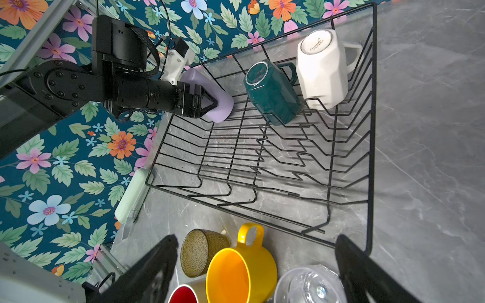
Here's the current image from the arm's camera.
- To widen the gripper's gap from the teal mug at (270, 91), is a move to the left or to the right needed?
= left
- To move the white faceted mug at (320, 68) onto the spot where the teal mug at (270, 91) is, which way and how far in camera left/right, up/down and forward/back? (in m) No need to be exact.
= 0.07 left, 0.02 down, 0.04 forward
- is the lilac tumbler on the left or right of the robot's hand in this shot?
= left
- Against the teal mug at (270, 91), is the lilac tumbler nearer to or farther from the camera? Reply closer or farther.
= farther
